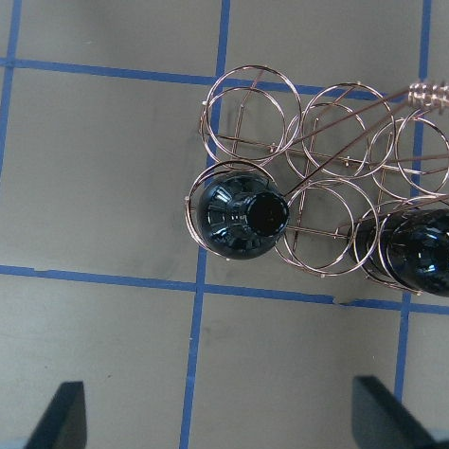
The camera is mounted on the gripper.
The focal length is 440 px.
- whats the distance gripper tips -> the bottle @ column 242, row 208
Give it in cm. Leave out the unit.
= 12.2
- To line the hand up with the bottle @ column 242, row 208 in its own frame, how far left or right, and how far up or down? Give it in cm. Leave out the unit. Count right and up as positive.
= [2.3, 6.0]
